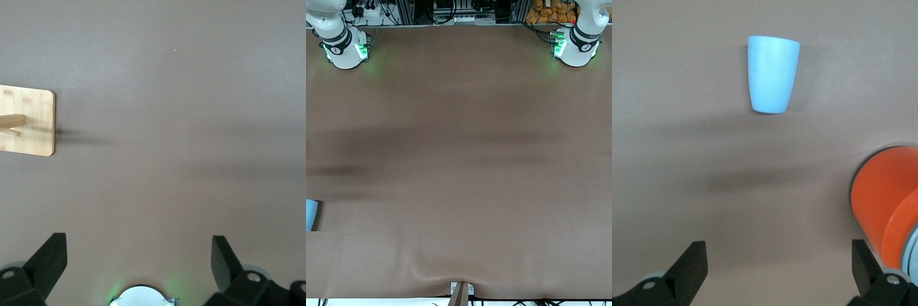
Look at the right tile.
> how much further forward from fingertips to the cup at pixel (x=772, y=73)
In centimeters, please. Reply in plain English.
The approach-axis offset between the TCP and the cup at pixel (x=772, y=73) is 21.2 centimeters.
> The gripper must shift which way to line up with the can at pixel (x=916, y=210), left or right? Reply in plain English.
Measured against the claw, the can at pixel (x=916, y=210) lies right.
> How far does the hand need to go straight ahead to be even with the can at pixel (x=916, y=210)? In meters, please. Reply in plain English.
Counting only the direction the gripper points, the can at pixel (x=916, y=210) is ahead of the jaw tips by 0.108 meters.
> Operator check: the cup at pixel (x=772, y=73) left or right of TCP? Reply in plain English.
To line up with the cup at pixel (x=772, y=73), the gripper must shift left.
